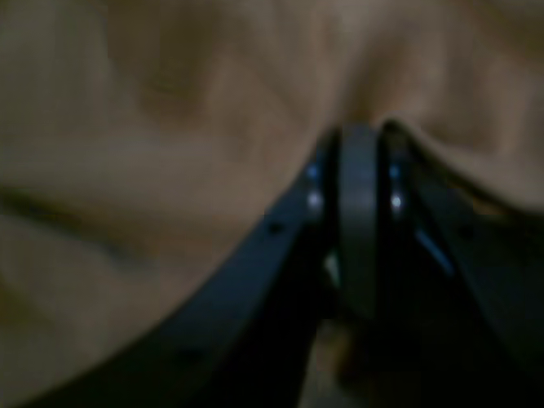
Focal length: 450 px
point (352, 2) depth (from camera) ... 154 millimeters
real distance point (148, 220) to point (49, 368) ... 70 millimeters
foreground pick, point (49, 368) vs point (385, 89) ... point (385, 89)
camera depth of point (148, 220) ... 184 millimeters
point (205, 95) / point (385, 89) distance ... 67 millimeters
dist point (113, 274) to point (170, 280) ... 23 millimeters
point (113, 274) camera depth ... 192 millimeters
